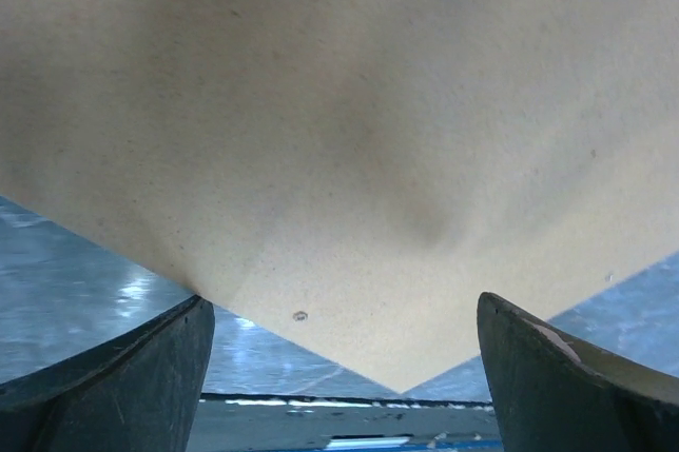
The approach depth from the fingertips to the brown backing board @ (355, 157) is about 0.5 in.
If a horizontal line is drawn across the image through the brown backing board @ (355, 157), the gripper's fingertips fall below it.
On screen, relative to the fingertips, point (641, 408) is lower.
